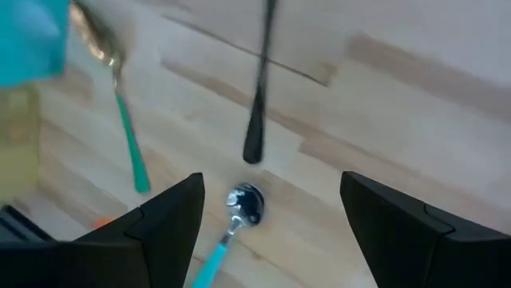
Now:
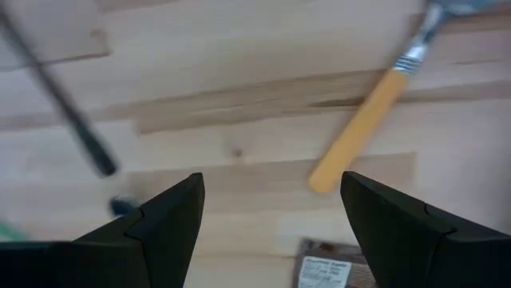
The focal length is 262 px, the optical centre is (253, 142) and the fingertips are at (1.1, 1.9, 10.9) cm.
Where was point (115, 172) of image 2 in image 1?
[255, 163]
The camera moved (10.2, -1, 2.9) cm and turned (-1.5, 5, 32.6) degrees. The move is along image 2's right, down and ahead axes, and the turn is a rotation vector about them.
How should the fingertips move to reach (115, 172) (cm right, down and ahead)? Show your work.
Match in image 1: (255, 163)
Lens distortion: small
Corrected for the turn = (255, 163) rotated by (1.5, -5, -32.6) degrees = (242, 158)
Disparity in x = 242 - 115 = 127 px
Pixels from centre = 242 - 253 = -11 px
Depth = (focal length × move right - pixels from centre × move ahead) / disparity = (262 × 10.2 - (-11) × 2.9) / 127 = (2672.4 - (-31.9)) / 127 = 2704.3 / 127 = 21.3 cm
Right of the camera = (x - centre x) × depth / focal length = (115 - 253) × 21.3 / 262 = -11.2 cm
Down from the camera = (y - centre y) × depth / focal length = (172 - 142) × 21.3 / 262 = 2.4 cm
From the fingertips = (right, down, depth) - fingertips = (-11.2, 2.4, 21.3) - (1.1, 1.9, 10.9) = (-12.3, 0.5, 10.4) cm
Would the fingertips close on that exact spot? no
